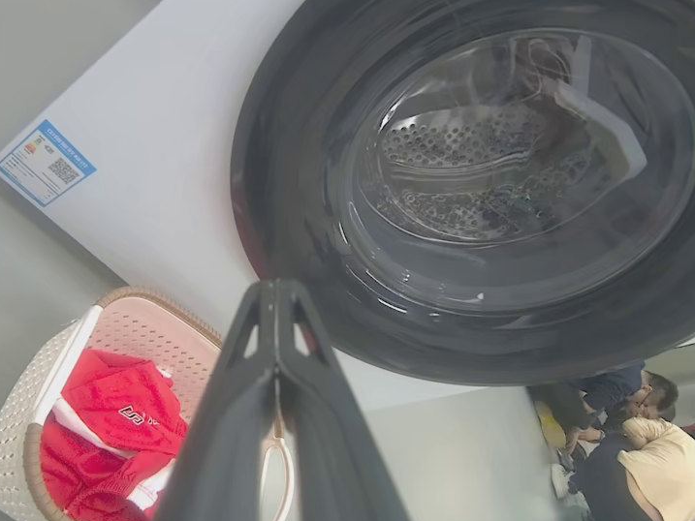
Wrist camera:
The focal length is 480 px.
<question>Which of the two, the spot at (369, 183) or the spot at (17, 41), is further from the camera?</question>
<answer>the spot at (17, 41)</answer>
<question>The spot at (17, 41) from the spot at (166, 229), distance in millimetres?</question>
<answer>roughly 387 millimeters</answer>
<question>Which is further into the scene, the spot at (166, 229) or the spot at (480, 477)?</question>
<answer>the spot at (480, 477)</answer>
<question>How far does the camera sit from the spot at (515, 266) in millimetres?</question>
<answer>roughly 522 millimeters</answer>
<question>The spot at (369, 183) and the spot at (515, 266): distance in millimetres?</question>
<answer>roughly 179 millimeters</answer>
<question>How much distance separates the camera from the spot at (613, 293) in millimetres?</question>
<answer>roughly 488 millimeters</answer>
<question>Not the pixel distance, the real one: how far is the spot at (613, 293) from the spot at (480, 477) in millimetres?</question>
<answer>roughly 1330 millimeters</answer>
